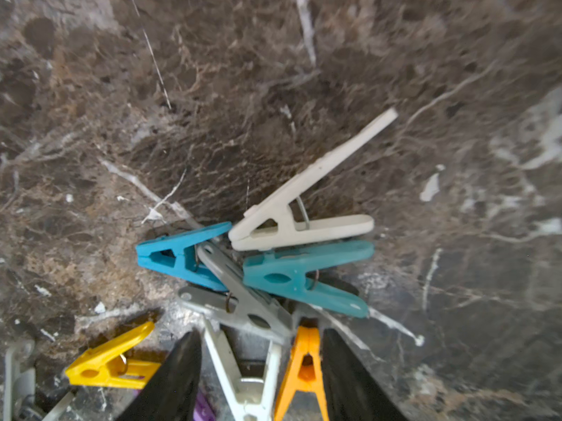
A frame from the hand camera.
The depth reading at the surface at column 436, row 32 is 9.4 centimeters.
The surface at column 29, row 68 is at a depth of 10.1 centimeters.
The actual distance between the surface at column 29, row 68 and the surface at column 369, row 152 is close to 16.1 centimeters.
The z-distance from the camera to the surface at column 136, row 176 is 10.9 centimeters.
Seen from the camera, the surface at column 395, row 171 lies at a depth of 10.4 centimeters.
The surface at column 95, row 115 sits 10.4 centimeters from the camera.
